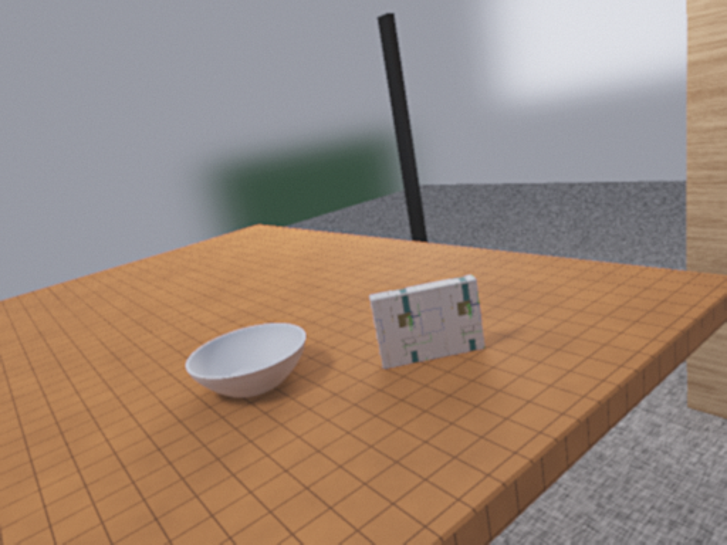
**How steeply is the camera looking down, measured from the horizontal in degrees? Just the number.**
16

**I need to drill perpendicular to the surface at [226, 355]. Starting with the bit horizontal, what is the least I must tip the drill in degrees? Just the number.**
38

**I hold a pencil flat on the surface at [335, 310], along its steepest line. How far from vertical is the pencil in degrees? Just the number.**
90

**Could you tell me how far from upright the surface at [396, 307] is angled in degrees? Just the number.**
0

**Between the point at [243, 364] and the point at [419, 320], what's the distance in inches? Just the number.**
7

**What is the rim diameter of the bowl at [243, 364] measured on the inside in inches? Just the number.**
4

